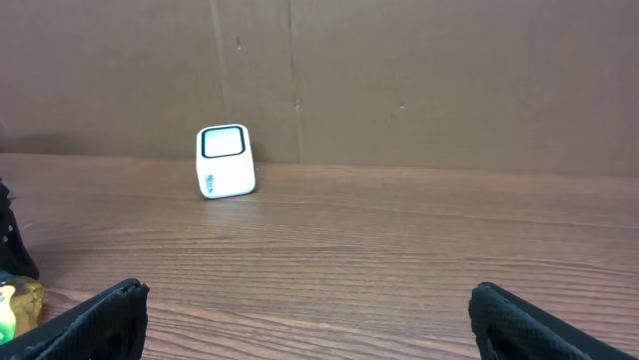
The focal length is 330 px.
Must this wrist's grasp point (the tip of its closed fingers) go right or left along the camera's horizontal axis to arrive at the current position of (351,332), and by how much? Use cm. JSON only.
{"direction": "right", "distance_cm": 3.3}

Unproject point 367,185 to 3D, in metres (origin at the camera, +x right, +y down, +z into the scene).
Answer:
(0.088, 0.012, 0.554)

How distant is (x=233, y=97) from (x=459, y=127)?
1.390 ft

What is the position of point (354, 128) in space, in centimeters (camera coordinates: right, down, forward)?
(7.2, -9.3, 60.5)

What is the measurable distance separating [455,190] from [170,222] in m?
0.447

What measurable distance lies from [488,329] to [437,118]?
20.83 inches

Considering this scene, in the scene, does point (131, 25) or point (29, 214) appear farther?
point (131, 25)

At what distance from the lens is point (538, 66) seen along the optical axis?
1.643 feet

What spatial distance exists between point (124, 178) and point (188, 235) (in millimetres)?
277

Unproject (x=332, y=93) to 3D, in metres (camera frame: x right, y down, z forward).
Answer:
(0.030, -0.153, 0.585)

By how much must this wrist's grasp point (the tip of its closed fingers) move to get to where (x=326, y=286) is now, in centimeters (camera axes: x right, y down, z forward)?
(1.1, 8.1, 25.3)

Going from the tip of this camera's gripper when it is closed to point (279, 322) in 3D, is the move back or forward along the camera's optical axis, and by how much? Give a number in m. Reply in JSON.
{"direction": "forward", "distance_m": 0.214}

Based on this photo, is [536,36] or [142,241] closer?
[142,241]

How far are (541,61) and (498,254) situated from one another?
1.063ft

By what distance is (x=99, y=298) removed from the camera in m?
0.077

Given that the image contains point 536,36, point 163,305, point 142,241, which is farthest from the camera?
point 536,36

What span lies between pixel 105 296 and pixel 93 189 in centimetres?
62.2

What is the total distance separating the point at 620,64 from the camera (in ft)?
1.569

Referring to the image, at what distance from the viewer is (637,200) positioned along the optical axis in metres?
0.473

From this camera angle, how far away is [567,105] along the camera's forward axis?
51.5cm

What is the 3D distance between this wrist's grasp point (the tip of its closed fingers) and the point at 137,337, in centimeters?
5.1

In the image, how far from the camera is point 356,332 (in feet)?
0.967

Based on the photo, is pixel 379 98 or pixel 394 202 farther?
pixel 379 98

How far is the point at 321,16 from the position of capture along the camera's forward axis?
53.5cm

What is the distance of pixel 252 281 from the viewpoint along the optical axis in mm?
360

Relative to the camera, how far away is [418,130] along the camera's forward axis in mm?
582

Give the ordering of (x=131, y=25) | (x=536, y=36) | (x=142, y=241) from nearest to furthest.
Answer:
1. (x=142, y=241)
2. (x=536, y=36)
3. (x=131, y=25)
